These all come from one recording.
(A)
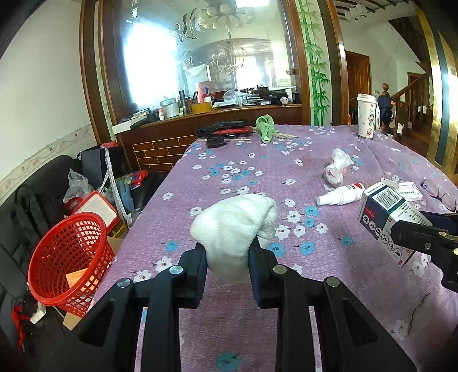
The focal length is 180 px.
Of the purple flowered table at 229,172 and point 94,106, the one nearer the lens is the purple flowered table at 229,172.
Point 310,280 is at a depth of 2.8 in.
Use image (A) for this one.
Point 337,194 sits 9.6 in from the camera.
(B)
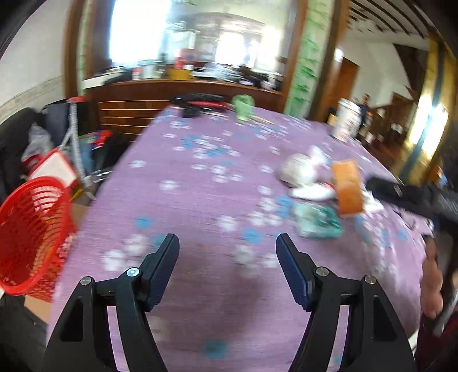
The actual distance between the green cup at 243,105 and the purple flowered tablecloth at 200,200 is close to 18.3 in.
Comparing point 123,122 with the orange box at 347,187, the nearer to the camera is the orange box at 347,187.
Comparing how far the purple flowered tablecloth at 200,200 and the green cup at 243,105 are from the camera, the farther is the green cup.
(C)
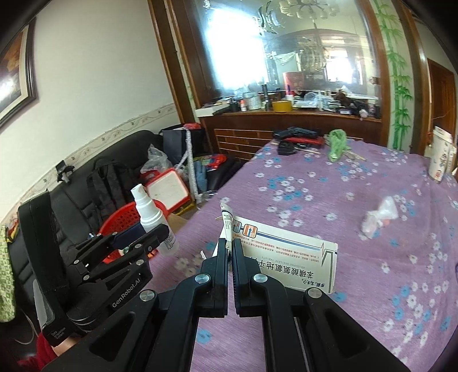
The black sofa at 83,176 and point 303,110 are 55.4 in apart.
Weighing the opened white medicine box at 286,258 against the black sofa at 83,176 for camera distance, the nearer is the opened white medicine box.
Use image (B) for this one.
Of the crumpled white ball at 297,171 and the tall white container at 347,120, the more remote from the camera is the tall white container.
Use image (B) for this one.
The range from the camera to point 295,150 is 17.7 in.
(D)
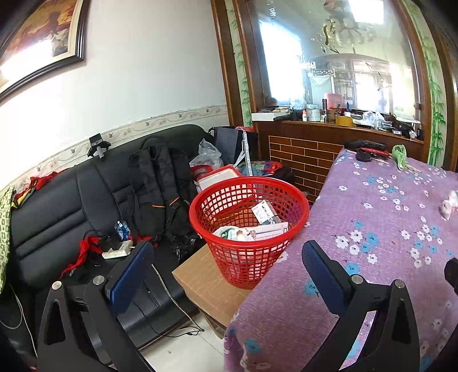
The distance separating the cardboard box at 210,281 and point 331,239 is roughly 10.7 in.
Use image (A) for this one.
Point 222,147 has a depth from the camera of 22.4 in.
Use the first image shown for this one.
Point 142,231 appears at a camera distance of 10.3 in.
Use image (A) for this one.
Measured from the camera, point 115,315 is 1.7 in away.
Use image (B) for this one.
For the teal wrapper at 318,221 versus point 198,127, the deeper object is point 198,127.
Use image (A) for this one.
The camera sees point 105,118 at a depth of 43.6 in.
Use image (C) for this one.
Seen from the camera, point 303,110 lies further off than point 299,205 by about 15.6 in.
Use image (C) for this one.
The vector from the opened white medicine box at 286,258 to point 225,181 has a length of 39.2 in.
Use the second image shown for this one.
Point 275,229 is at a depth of 9.3 in.
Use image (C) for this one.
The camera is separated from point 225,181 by 43.8 in.
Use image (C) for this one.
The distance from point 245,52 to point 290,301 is 51.5 in.
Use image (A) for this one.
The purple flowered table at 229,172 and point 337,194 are 9.5 in apart.
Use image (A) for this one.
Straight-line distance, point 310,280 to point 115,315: 3.5 in.
